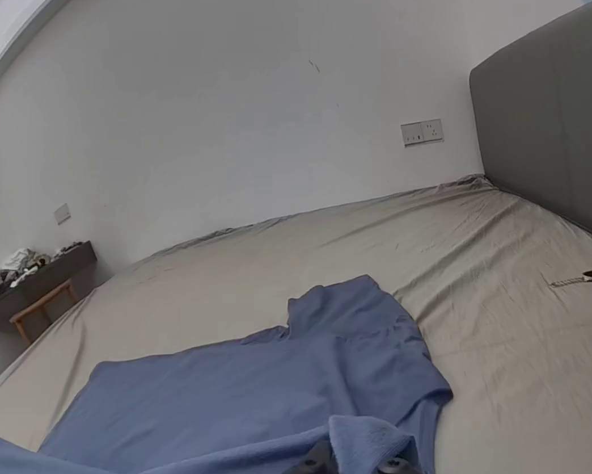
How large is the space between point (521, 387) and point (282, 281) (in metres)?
0.581

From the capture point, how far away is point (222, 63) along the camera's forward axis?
4.624 feet

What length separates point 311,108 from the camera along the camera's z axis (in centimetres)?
139.0

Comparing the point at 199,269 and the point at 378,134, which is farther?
the point at 378,134

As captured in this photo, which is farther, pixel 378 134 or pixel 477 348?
pixel 378 134

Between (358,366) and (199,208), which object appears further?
(199,208)

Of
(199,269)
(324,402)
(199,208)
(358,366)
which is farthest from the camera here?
(199,208)

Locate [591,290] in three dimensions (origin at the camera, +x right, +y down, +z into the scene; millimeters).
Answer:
(448, 59, 344)

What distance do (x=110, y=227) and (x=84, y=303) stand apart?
1.986ft

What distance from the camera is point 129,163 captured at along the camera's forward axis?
1659mm

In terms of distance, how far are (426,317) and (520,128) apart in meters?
0.732

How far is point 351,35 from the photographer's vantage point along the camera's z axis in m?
1.259

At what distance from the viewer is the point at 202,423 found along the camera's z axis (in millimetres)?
358

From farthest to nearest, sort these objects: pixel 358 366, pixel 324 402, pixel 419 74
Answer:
1. pixel 419 74
2. pixel 358 366
3. pixel 324 402

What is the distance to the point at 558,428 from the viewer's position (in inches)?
7.30

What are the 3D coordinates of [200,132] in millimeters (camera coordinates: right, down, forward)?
(-477, -518, 1528)

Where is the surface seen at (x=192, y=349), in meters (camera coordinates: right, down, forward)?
(-0.202, 0.202, 0.569)

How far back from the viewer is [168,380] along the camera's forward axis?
491 millimetres

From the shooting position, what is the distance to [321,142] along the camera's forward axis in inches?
56.12

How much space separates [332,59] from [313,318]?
120.9 cm

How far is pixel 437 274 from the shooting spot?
55.2 cm

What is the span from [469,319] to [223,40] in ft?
5.152

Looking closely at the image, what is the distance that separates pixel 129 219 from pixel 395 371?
5.975 ft
